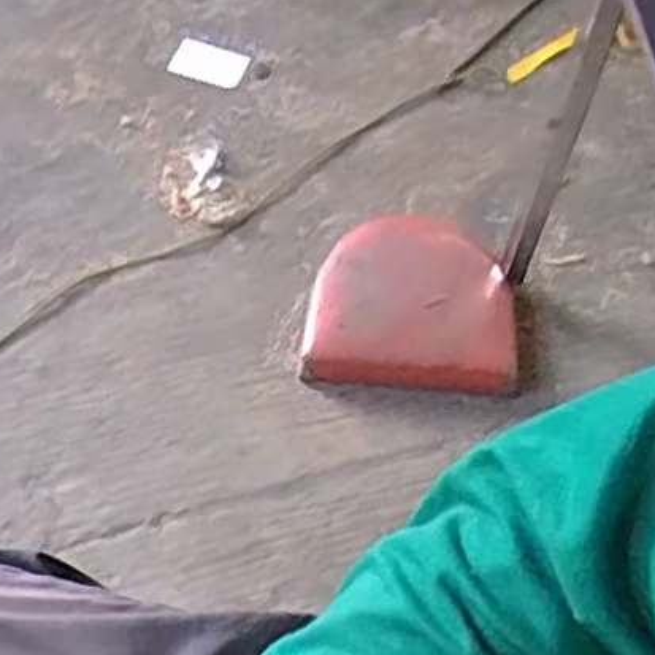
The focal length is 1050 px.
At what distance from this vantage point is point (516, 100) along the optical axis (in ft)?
4.86

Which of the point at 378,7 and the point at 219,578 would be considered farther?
the point at 378,7

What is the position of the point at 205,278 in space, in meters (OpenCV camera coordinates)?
(-0.147, -0.058, 1.283)

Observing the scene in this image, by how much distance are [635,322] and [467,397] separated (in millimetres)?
245

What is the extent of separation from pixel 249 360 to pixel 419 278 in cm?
22.0

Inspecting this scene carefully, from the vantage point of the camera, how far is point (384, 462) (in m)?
1.16

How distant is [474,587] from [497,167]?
1.08m

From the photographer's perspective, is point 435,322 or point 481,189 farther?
point 481,189

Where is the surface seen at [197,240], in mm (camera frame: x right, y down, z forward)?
(-161, -107, 1326)

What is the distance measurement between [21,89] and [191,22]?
0.906 ft

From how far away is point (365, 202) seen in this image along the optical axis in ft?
4.50

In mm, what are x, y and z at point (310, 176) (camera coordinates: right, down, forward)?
(-22, -194, 1395)

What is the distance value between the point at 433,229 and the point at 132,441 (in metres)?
0.45

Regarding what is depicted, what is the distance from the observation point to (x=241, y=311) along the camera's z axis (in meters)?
1.26

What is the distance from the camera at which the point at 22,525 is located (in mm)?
1093

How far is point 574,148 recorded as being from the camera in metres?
1.42

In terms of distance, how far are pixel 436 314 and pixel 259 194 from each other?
306mm

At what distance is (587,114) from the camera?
4.839 feet

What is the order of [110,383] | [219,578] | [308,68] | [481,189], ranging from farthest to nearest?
[308,68] → [481,189] → [110,383] → [219,578]

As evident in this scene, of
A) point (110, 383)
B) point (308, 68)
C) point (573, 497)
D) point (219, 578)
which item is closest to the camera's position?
point (573, 497)

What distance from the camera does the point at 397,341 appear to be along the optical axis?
1190mm

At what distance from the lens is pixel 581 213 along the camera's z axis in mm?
1366
